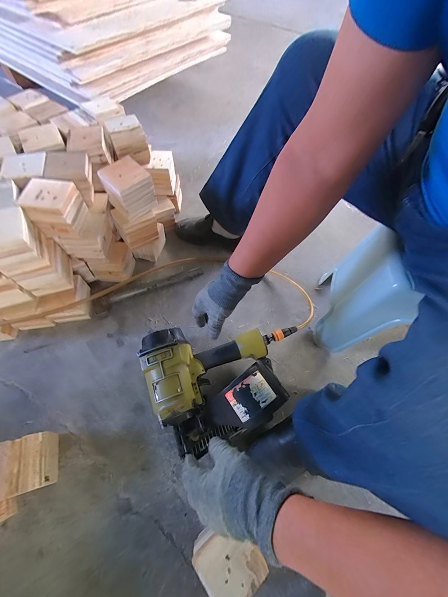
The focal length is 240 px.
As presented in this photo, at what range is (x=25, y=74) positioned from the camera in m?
1.05

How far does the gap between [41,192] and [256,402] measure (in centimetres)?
63.8

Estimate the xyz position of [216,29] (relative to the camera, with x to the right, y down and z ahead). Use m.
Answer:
(-0.041, -1.396, 1.230)

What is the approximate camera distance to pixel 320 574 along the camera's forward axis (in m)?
0.21

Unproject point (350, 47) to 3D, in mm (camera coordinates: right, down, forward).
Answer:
(120, -239, 226)

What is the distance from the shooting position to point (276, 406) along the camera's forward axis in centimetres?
47.5

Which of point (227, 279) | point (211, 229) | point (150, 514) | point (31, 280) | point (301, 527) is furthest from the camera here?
point (211, 229)

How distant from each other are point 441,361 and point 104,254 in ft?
2.23

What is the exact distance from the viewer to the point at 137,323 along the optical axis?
0.68 meters

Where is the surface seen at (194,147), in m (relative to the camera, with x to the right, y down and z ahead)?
(-0.134, -0.690, 1.080)

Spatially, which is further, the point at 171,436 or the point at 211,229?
the point at 211,229

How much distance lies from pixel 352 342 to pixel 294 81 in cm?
55.6

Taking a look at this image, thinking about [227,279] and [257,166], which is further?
[257,166]

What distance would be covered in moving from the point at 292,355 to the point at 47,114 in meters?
0.95

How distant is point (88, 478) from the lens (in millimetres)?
511

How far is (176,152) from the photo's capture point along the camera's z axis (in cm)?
102.8

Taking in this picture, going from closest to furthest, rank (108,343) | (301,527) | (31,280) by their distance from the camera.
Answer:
(301,527) → (31,280) → (108,343)

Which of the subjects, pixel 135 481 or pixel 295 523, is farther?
pixel 135 481

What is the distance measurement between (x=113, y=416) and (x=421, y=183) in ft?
2.39

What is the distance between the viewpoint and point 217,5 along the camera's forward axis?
116.4 centimetres

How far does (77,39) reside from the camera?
3.135 feet

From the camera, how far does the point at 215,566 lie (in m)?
0.39

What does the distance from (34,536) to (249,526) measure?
0.50 m
